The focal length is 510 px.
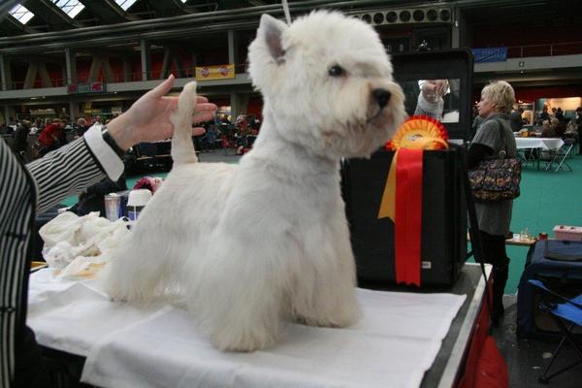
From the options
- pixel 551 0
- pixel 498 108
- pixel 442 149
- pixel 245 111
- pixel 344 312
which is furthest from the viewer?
pixel 245 111

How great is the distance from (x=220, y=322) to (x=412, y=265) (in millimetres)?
648

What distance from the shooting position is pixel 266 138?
1022 millimetres

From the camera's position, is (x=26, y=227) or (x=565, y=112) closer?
(x=26, y=227)

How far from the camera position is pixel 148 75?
863 inches

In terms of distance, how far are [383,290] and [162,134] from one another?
76 centimetres

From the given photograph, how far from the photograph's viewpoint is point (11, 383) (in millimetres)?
891

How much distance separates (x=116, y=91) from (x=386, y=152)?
77.5ft

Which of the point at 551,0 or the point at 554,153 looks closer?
the point at 554,153

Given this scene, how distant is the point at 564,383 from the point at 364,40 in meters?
2.18

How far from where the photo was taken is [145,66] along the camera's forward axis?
854 inches

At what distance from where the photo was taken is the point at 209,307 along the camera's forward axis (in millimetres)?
1054

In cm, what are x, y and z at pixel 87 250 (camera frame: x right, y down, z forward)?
(-70, 19, 173)

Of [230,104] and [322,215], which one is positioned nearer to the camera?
[322,215]

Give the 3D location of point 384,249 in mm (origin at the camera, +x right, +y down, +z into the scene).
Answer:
(271, 162, 1467)

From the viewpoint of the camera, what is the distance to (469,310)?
4.25 ft

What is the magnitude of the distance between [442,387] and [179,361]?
1.63 ft

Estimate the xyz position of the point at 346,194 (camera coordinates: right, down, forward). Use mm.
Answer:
(165, 1, 1495)

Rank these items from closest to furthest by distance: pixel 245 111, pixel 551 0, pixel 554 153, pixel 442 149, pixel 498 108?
pixel 442 149, pixel 498 108, pixel 554 153, pixel 551 0, pixel 245 111

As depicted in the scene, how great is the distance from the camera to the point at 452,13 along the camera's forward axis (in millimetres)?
16172

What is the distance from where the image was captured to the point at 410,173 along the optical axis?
139 cm

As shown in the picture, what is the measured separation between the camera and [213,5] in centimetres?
2027

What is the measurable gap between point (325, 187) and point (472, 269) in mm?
886
